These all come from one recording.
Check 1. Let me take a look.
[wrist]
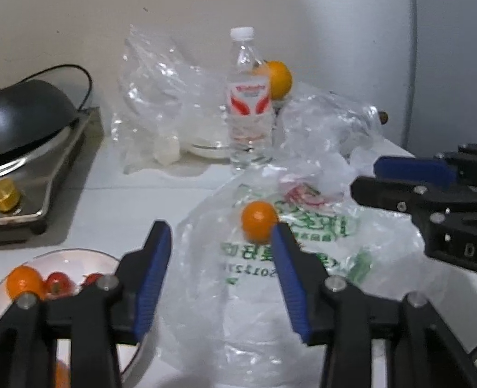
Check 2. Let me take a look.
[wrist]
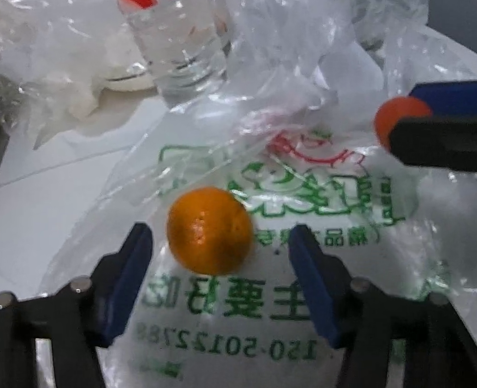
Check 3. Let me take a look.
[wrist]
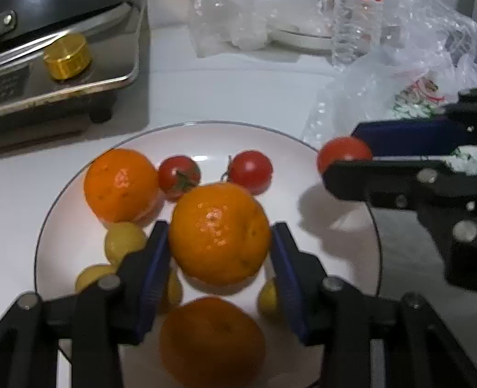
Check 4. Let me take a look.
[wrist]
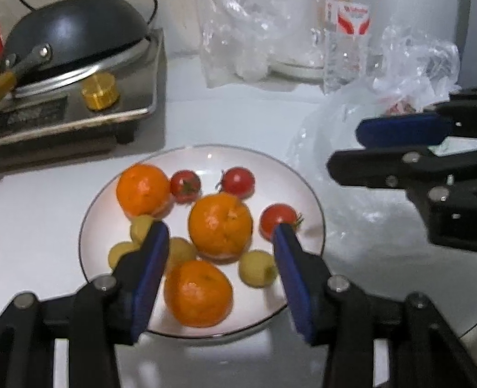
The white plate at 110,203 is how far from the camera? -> That's 8.4 in.
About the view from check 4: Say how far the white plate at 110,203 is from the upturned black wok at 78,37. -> Roughly 11.2 in in a straight line.
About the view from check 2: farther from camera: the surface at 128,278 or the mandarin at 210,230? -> the mandarin at 210,230
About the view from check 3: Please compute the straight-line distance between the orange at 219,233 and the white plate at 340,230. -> approx 3.2 in
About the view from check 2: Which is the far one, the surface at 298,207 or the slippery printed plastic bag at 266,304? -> the surface at 298,207
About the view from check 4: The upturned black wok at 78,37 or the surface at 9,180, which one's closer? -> The surface at 9,180, by the look of it.
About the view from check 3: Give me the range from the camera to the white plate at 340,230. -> The camera is 5.9 in from the white plate at 340,230.
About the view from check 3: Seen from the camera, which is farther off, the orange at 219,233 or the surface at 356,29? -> The surface at 356,29 is more distant.
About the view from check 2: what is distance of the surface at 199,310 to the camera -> Approximately 5.6 in.
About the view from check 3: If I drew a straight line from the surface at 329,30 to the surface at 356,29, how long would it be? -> About 2.4 in, straight-line.
